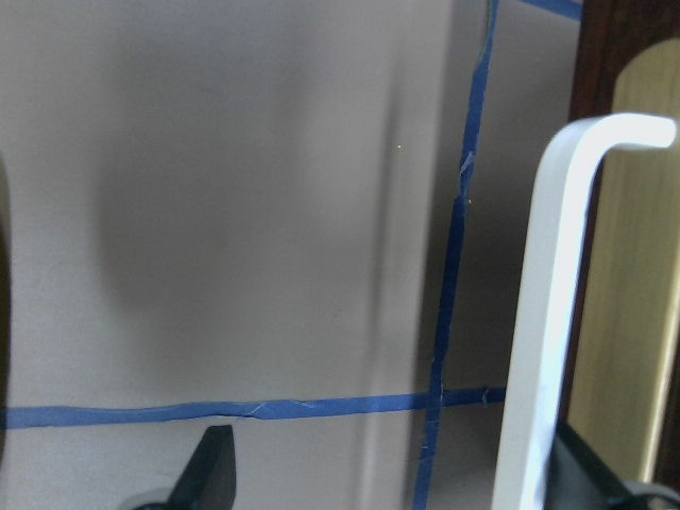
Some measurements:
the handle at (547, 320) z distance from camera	13.2 centimetres
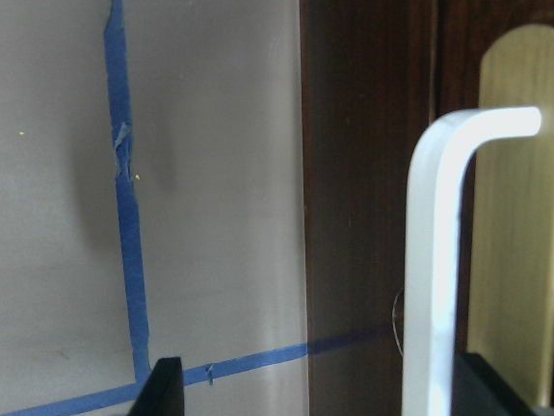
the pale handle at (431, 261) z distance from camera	11.6 centimetres
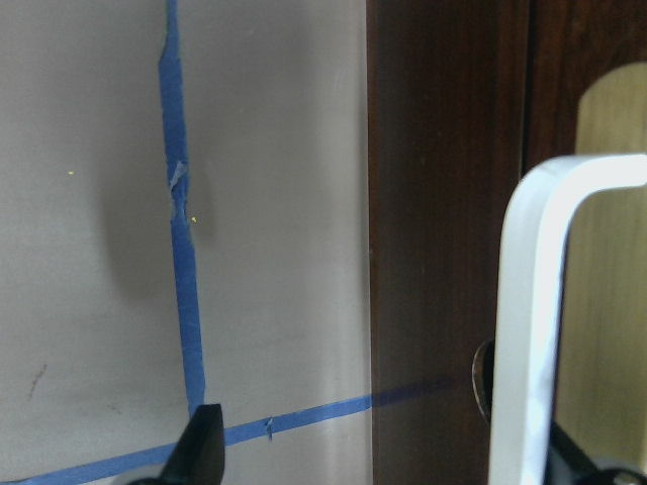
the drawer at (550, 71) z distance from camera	14.3 centimetres
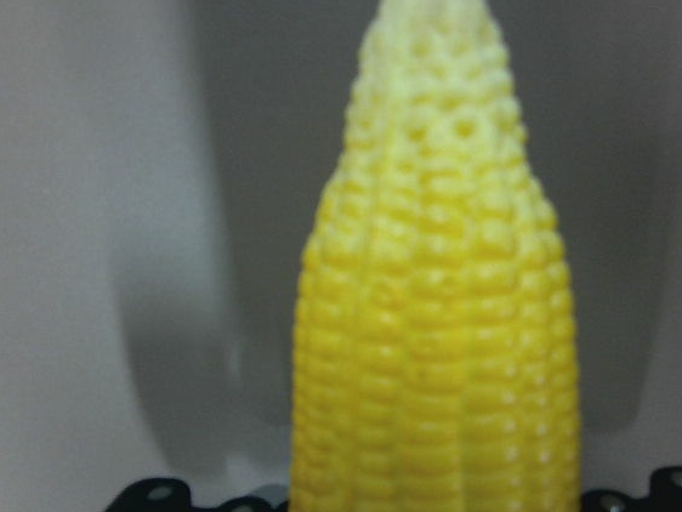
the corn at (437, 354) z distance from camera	9.7 centimetres
